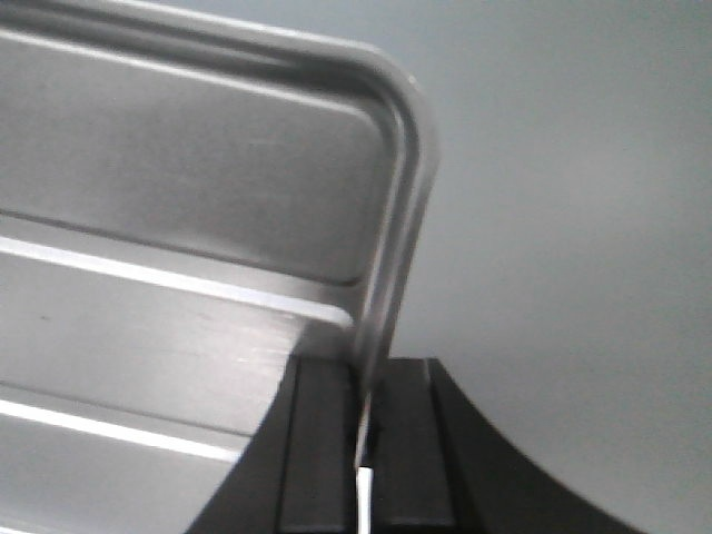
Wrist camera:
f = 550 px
[request] Given the tray at pixel (166, 145) and the surface at (69, 464), return the one farther from the camera.
[reply] The surface at (69, 464).
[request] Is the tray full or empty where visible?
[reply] It looks empty
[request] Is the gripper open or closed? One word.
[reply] Closed
[request] The surface at (120, 367) is less than 56mm from camera, true?
[reply] No.
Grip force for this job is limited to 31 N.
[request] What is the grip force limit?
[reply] 31 N
[request] What's the 3D distance the surface at (292, 58) to the surface at (305, 72)?
[reply] Around 4mm.
[request] Now find how far the tray at pixel (166, 145) is from the surface at (120, 367).
[reply] Around 58mm.
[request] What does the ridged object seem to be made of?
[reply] Shiny metal
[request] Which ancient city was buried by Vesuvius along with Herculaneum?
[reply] Pompeii
